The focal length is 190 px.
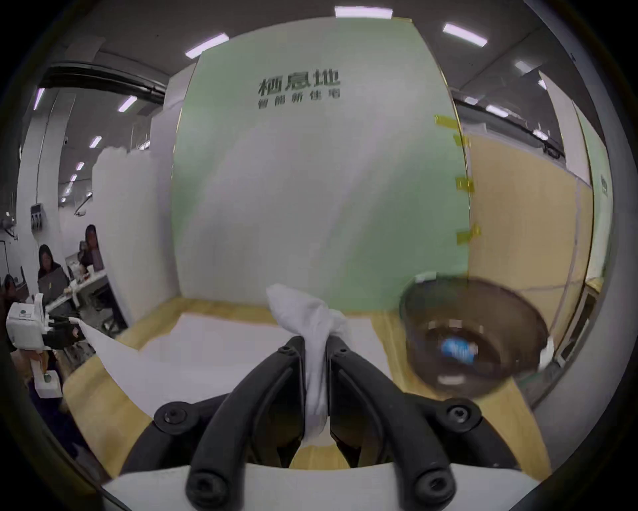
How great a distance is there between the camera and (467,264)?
527 millimetres

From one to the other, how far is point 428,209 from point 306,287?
47.1cm

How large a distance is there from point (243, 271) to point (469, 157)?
35.84 inches

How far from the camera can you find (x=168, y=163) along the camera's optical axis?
0.597 m

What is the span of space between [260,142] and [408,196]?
20.44 inches

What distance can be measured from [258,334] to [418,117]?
0.869 m

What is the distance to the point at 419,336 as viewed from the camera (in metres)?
0.272

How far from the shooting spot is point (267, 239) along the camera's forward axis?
0.605 m

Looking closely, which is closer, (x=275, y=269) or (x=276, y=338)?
(x=276, y=338)

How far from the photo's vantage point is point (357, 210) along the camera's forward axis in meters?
0.553

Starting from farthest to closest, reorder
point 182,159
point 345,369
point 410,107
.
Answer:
point 182,159 → point 410,107 → point 345,369

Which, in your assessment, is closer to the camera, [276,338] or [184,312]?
[276,338]

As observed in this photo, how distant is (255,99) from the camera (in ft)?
1.723

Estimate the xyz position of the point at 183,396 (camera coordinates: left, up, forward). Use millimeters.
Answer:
(292, -302, 263)

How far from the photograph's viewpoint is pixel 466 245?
1.696 feet

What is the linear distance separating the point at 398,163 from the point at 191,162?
30.33 inches

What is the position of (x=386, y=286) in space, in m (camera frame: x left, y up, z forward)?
(-0.219, -0.098, 0.580)

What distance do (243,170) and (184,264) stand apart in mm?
459

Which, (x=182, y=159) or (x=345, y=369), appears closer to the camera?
(x=345, y=369)

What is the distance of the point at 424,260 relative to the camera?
0.549 meters

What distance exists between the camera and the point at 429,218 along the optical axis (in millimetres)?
526

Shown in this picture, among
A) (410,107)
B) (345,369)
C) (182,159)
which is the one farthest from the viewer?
(182,159)

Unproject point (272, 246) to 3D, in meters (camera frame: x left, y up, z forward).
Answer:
(0.152, 0.030, 0.607)
